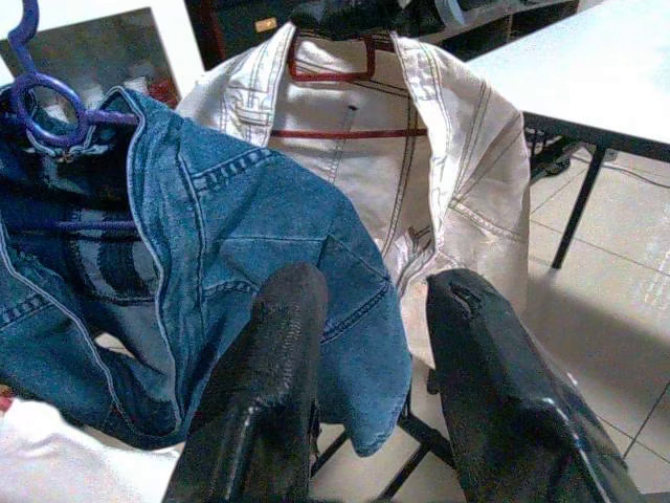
the depth at pixel x=253, y=334? Roughly is fine. Around 7 centimeters
Range to pixel x=233, y=247? Roughly is fine. Around 27 centimeters
Kindly provide the distance between pixel x=396, y=38 and pixel x=225, y=245. Roughly is fine. Around 19 centimeters
From where this photo was taken, how far away is pixel x=225, y=245? Roughly is fine. Around 27 centimeters
Tell me how far into the scene pixel x=207, y=319 sits, measured from the camera. Roughly is fine. Around 29 centimeters
the depth at pixel x=267, y=180? Roughly is fine. Around 26 centimeters
